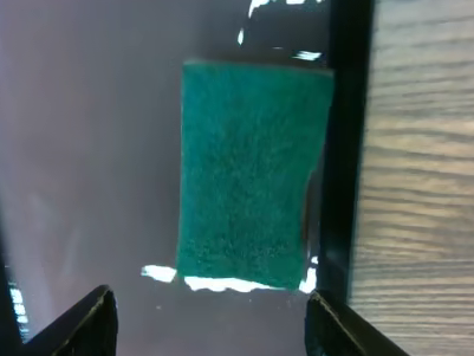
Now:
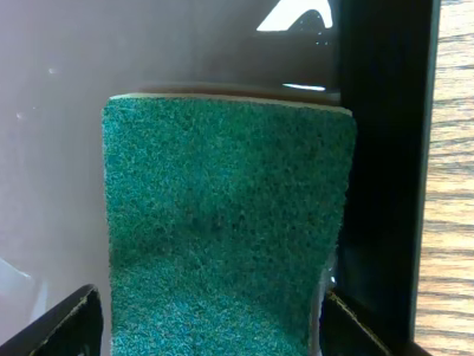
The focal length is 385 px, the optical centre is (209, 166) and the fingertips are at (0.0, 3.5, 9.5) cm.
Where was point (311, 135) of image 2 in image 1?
[305, 92]
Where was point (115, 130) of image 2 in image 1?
[190, 86]
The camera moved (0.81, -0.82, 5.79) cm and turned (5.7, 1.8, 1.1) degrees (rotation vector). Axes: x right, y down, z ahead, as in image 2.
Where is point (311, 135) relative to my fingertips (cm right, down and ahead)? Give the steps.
In image 1: (305, 92)
Lens distortion: small
Corrected for the turn = (305, 92) rotated by (-5.7, -1.8, -1.1) degrees = (290, 130)
Parallax in x = 290 - 311 = -21 px
Pixels from centre = 290 - 209 = 81 px
Depth = (focal length × move right - pixels from centre × move ahead) / parallax = (385 × 0.81 - 81 × 5.79) / (-21) = (311.85 - 468.99) / (-21) = -157.14 / (-21) = 7.5 cm
Right of the camera = (x - centre x) × depth / focal length = (311 - 209) × 7.5 / 385 = 2.0 cm
Down from the camera = (y - centre y) × depth / focal length = (135 - 166) × 7.5 / 385 = -0.6 cm
From the fingertips = (right, down, depth) - fingertips = (2.0, -0.6, 7.5) - (0.0, 3.5, 9.5) = (2.0, -4.1, -2.0) cm
Between the fingers? no
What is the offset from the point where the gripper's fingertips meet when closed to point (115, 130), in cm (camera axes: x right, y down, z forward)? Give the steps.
In image 1: (190, 86)
Lens distortion: small
Corrected for the turn = (190, 86) rotated by (-5.7, -1.8, -1.1) degrees = (177, 126)
Parallax in x = 177 - 115 = 62 px
Pixels from centre = 177 - 209 = -32 px
Depth = (focal length × move right - pixels from centre × move ahead) / parallax = (385 × 0.81 - (-32) × 5.79) / 62 = (311.85 - (-185.28)) / 62 = 497.13 / 62 = 8.0 cm
Right of the camera = (x - centre x) × depth / focal length = (115 - 209) × 8.0 / 385 = -2.0 cm
Down from the camera = (y - centre y) × depth / focal length = (130 - 166) × 8.0 / 385 = -0.7 cm
From the fingertips = (right, down, depth) - fingertips = (-2.0, -0.7, 8.0) - (0.0, 3.5, 9.5) = (-2.0, -4.2, -1.5) cm
Between the fingers? no
